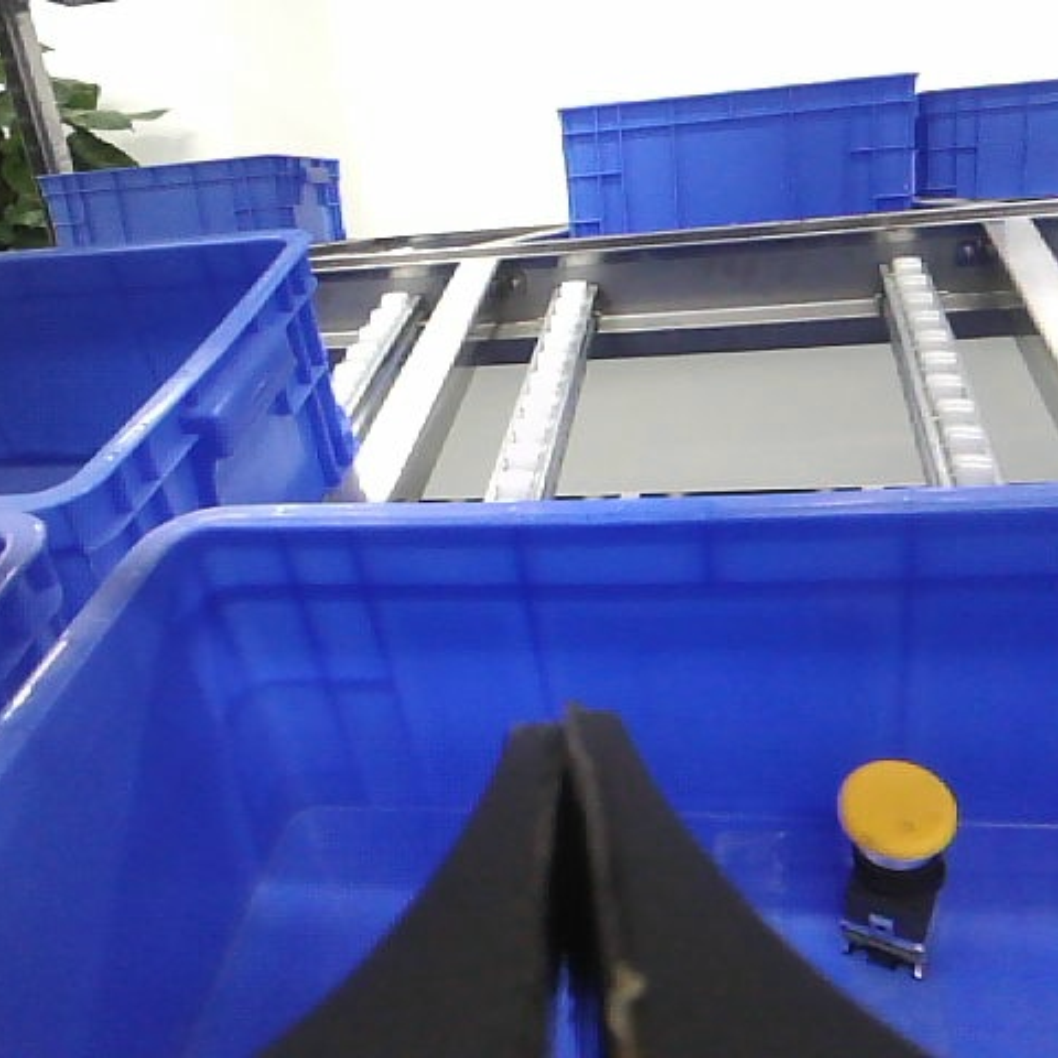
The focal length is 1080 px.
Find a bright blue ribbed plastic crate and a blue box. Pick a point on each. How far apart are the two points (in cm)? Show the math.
Bright blue ribbed plastic crate: at (150, 203), depth ~ 177.0 cm
Blue box: at (250, 750), depth ~ 46.5 cm
Gap in the image plane ~ 78.1 cm
Depth gap = 177.0 - 46.5 = 130.5 cm
Straight-line distance = sqrt(gap in the image plane**2 + depth gap**2) = sqrt(78.1**2 + 130.5**2) = 152.1 cm
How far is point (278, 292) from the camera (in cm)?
64.6
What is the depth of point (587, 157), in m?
1.375
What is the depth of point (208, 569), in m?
0.427
